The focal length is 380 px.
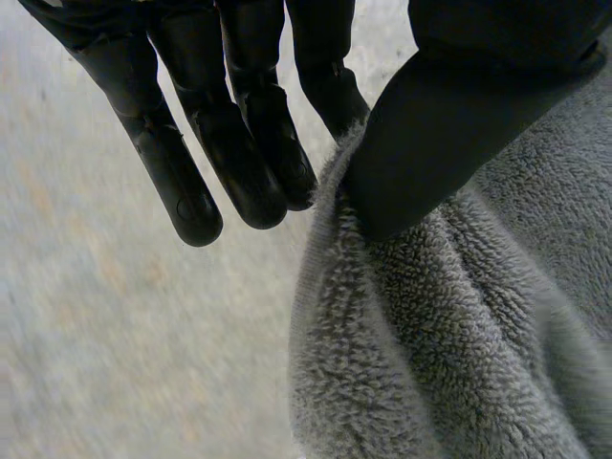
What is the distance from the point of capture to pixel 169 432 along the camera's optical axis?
60.9cm

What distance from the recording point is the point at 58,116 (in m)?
0.591

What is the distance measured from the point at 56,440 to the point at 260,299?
371mm

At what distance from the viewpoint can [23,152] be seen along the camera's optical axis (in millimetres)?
575

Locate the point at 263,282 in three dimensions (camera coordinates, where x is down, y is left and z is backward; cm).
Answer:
(8.8, 7.7, -66.5)

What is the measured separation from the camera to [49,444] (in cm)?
56.4

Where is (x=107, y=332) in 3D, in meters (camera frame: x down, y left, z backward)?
(0.159, 0.318, -0.595)

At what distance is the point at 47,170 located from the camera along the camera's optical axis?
0.583m

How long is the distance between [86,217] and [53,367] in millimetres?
236

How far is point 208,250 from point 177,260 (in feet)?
0.178

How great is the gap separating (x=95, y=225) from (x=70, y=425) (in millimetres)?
311

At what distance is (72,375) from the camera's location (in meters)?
0.578

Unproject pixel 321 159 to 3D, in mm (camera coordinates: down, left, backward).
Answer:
(-140, -28, -715)

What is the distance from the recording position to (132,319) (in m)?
0.605

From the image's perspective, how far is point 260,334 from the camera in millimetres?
658

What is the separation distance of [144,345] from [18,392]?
184mm

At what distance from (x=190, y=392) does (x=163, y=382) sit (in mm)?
48

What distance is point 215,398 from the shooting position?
63.1 centimetres
